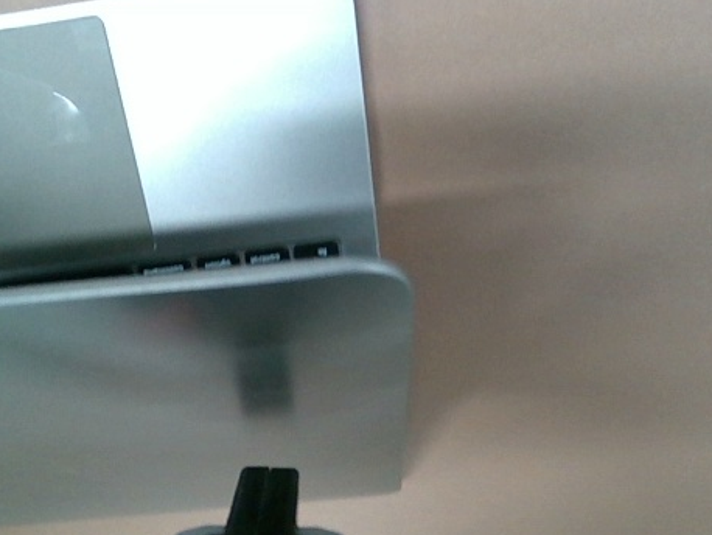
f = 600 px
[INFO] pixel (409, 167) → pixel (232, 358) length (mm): 102
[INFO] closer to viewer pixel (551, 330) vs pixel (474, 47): pixel (474, 47)
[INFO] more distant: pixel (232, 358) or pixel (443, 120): pixel (443, 120)
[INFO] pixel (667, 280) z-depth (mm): 249
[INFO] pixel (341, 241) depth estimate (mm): 227
